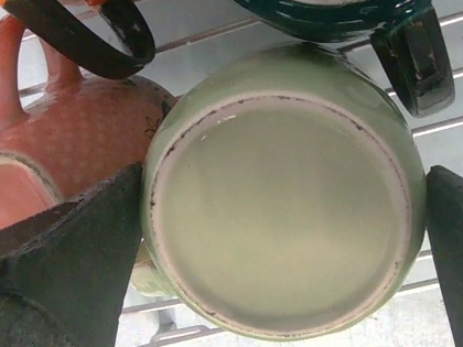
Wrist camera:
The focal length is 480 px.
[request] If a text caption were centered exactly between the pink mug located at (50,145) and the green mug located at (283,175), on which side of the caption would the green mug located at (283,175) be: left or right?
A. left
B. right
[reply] B
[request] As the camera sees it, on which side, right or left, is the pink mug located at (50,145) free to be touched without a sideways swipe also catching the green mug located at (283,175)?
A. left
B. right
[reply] A
